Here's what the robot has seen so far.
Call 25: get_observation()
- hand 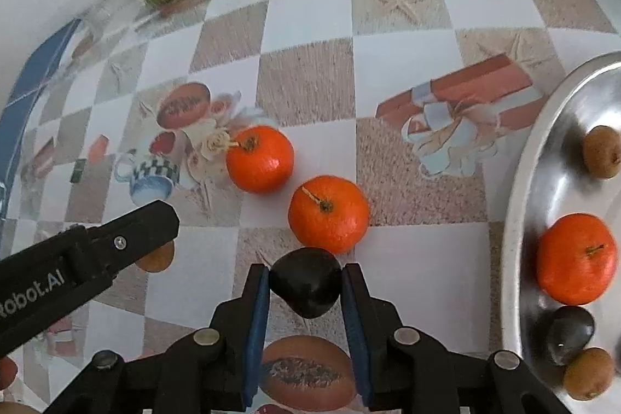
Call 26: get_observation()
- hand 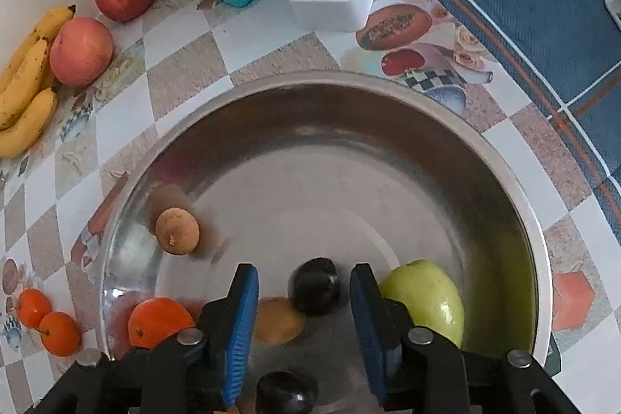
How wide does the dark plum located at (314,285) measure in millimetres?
22 mm
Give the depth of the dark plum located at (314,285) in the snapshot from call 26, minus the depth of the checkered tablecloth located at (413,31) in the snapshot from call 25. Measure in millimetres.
-54 mm
